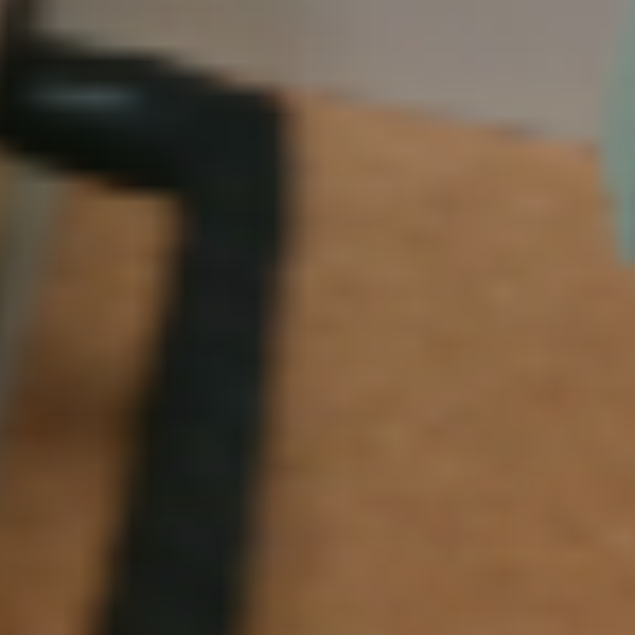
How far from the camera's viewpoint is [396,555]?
0.550 metres

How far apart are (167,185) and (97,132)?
2.1 centimetres

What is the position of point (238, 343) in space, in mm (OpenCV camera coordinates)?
(-17, 5, 388)

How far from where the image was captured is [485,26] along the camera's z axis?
2.044 feet

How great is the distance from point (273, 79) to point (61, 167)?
23.7 centimetres

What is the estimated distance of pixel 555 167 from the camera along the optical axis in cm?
65.2

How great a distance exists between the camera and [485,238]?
2.057ft

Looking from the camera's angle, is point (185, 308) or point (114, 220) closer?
point (185, 308)

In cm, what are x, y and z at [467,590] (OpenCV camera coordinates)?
(4.3, 7.9, 54.9)

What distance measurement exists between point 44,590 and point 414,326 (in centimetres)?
15.3

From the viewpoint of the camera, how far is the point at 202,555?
359 mm

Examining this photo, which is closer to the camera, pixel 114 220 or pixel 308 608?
pixel 308 608

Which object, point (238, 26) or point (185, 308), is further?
point (238, 26)

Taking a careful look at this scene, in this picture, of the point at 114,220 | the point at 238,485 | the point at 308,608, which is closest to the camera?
the point at 238,485

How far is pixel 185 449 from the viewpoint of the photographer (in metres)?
0.371

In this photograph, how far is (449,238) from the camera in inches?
24.56

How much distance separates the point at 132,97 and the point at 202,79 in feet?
0.063

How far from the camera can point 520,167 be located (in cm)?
64.9

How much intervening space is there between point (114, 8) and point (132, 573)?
1.034 ft

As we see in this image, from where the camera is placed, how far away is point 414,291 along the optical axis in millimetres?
608

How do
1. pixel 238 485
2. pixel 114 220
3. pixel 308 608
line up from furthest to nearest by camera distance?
pixel 114 220 > pixel 308 608 > pixel 238 485

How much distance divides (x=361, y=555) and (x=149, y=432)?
0.603ft

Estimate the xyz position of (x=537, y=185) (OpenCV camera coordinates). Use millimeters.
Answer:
(77, -46, 646)
